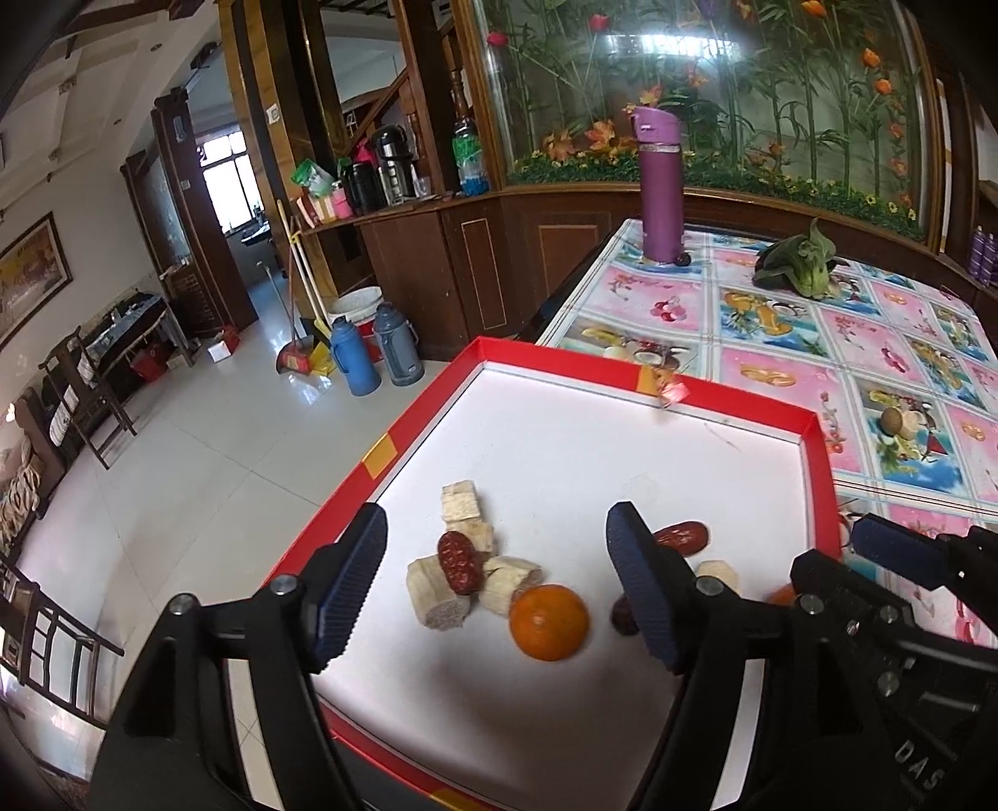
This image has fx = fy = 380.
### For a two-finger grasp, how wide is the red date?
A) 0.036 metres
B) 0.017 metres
B)

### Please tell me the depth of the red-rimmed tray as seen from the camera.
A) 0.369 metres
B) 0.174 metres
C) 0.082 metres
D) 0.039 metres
B)

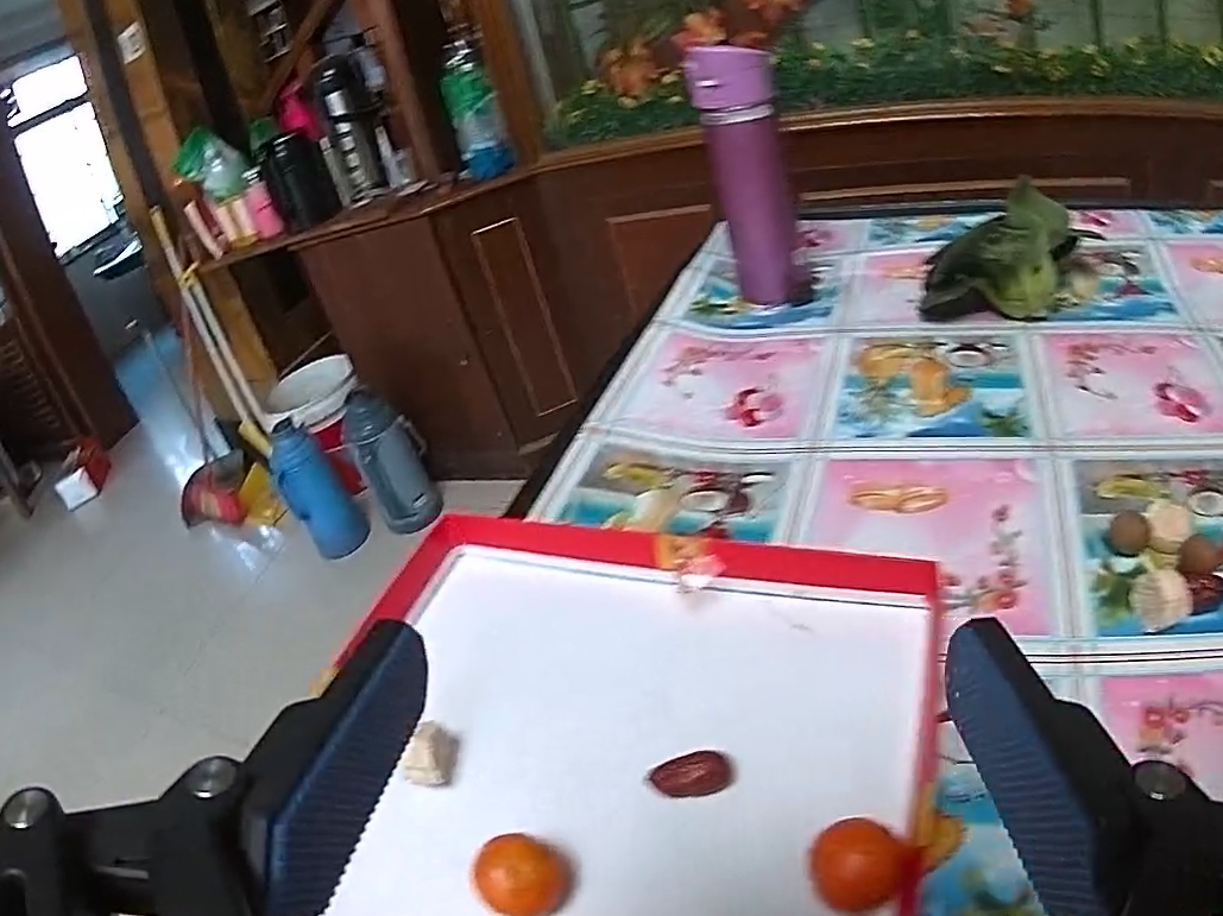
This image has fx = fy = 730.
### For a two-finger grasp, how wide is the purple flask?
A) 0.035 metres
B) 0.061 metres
B)

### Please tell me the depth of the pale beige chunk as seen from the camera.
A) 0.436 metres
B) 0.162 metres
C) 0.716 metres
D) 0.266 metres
D)

